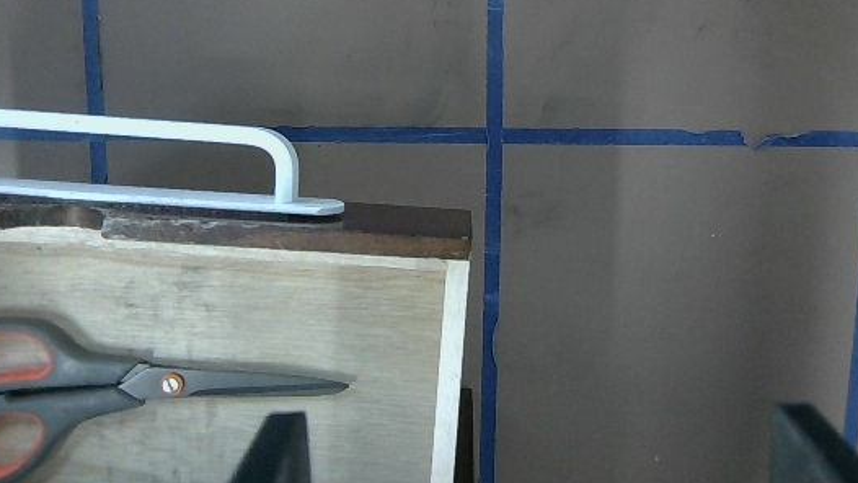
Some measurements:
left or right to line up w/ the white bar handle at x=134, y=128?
left
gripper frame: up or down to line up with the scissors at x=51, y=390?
down
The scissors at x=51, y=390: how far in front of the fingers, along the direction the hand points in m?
0.185 meters
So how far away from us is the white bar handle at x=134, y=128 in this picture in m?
0.309 meters
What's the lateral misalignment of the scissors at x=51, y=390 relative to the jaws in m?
left: 0.211 meters
